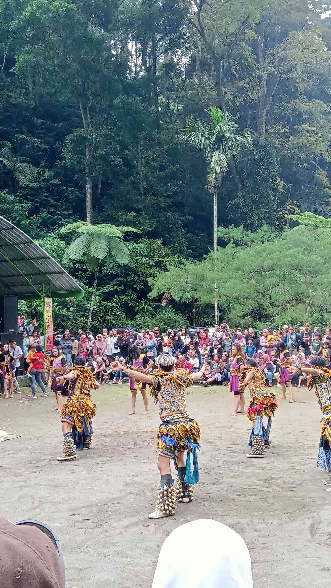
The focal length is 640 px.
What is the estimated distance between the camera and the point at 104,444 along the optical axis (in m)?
10.5

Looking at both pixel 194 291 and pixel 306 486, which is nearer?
pixel 306 486

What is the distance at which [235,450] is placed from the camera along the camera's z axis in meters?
9.86

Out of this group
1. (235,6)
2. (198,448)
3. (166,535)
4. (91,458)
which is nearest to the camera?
(166,535)

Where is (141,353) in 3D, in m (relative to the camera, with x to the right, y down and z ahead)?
(-0.73, 1.83, 19.37)

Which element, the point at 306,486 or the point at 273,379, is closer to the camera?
the point at 306,486

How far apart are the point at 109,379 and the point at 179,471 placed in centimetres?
1328

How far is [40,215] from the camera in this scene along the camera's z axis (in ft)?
103

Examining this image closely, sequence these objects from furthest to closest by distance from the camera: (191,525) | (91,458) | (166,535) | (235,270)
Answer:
(235,270)
(91,458)
(166,535)
(191,525)

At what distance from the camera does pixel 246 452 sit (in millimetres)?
9710

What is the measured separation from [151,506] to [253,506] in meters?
1.11

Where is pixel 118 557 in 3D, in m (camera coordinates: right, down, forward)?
(-0.41, 2.30, 5.46)

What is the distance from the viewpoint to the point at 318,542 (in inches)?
223

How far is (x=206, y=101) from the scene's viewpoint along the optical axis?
116 ft

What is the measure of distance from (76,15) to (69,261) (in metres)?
12.6

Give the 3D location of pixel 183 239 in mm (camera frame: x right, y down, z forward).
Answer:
(897, -2768, 32552)

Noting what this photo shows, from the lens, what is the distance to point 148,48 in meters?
36.2

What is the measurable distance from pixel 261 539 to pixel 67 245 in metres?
24.6

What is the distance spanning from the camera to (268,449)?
9908 mm

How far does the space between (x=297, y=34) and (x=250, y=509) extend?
35.1 meters

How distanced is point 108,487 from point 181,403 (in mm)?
1628

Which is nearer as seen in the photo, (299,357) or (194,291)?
(299,357)

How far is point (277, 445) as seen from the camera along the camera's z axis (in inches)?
402
